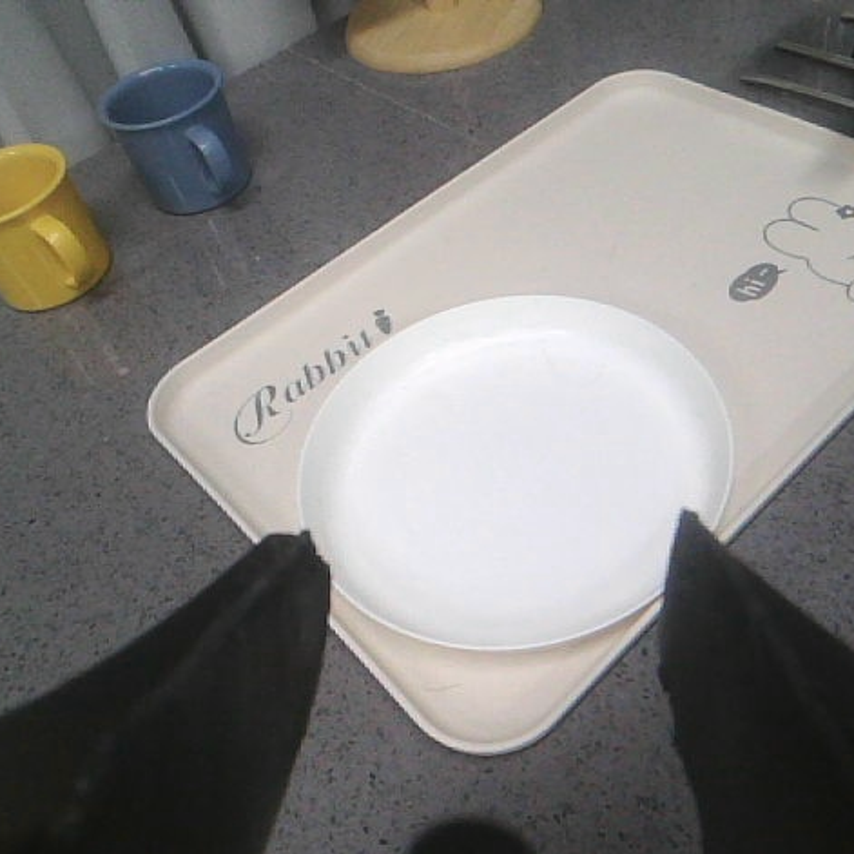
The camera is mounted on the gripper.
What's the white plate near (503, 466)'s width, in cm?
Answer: 18.1 centimetres
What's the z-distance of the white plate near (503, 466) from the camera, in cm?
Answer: 39.0 centimetres
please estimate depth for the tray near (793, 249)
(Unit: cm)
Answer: 45.7 centimetres
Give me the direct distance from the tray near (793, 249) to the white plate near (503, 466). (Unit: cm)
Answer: 19.5 centimetres
